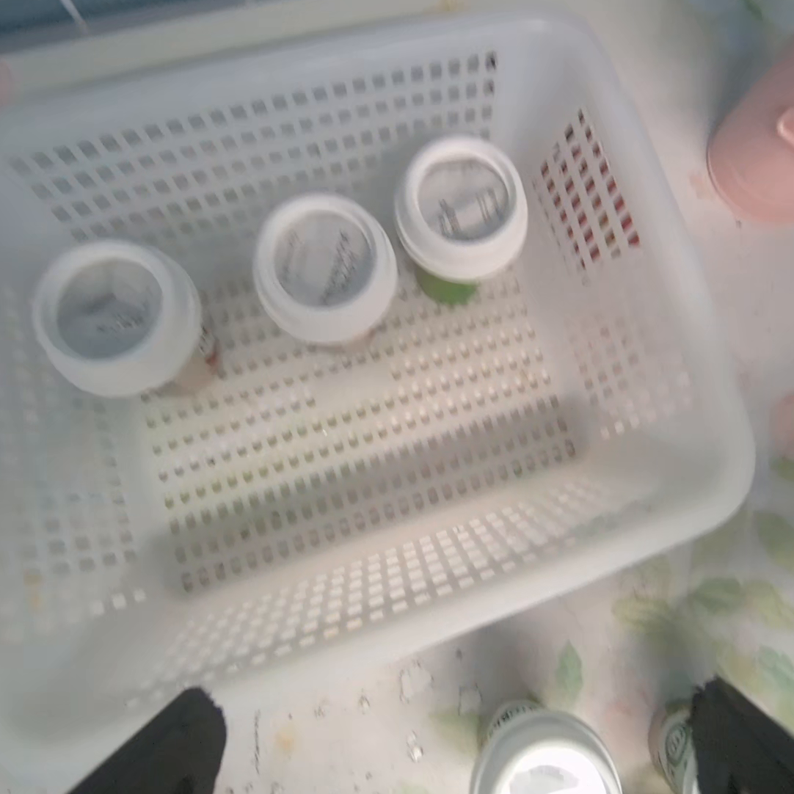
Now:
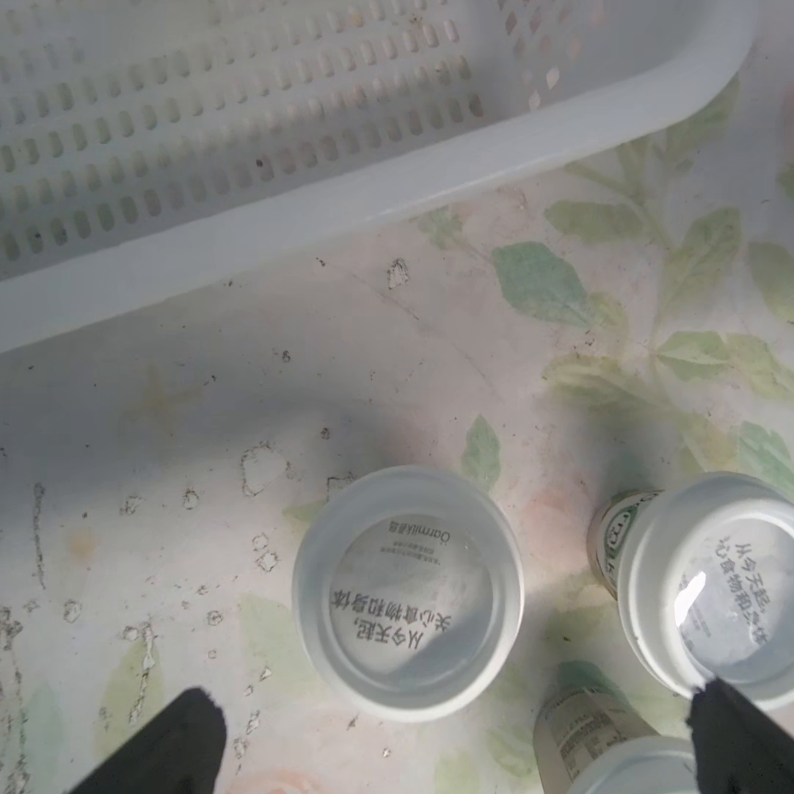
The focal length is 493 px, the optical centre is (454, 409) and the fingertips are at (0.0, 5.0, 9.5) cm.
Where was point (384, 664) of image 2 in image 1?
out of view
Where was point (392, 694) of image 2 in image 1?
out of view
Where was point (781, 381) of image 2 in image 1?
[786, 614]
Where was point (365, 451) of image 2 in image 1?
[486, 668]
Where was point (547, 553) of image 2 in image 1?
[619, 750]
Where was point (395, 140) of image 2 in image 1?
[510, 450]
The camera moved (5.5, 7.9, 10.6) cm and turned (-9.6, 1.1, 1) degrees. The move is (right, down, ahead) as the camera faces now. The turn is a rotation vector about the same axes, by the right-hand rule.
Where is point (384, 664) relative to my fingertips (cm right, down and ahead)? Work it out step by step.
Same point in image 1: out of view, so can't triangulate
Depth by eye ≈ 14.8 cm
Right of the camera ≈ -2.1 cm
Down from the camera ≈ 7.1 cm
Offset = (right, down, depth) - fingertips = (-2.1, 7.1, 14.8) - (0.0, 5.0, 9.5) = (-2.1, 2.1, 5.3) cm
If I closed now, would that point be between the fingertips? no
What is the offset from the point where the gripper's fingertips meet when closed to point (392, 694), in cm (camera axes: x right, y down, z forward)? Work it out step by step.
Same point in image 1: out of view, so can't triangulate
Depth by eye ≈ 14.8 cm
Right of the camera ≈ -1.9 cm
Down from the camera ≈ 8.0 cm
Offset = (right, down, depth) - fingertips = (-1.9, 8.0, 14.8) - (0.0, 5.0, 9.5) = (-1.9, 3.0, 5.3) cm
If I closed now, would that point be between the fingertips? no
